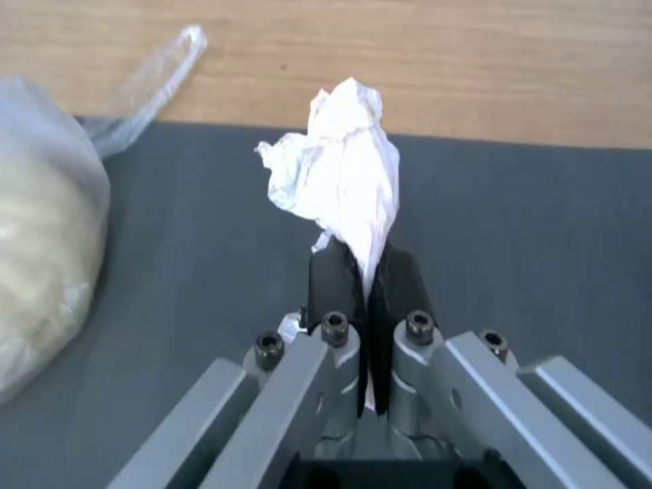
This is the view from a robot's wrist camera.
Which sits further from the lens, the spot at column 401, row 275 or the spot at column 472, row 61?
the spot at column 472, row 61
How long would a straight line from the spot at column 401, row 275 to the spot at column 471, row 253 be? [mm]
68 millimeters
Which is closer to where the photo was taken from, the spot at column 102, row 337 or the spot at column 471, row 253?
the spot at column 102, row 337
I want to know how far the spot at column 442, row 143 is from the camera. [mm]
187 millimeters
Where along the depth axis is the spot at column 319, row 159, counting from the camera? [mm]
118 millimeters
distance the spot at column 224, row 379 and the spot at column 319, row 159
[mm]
66 millimeters
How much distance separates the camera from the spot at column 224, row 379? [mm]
75 millimeters
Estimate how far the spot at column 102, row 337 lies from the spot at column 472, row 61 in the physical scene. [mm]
247 millimeters
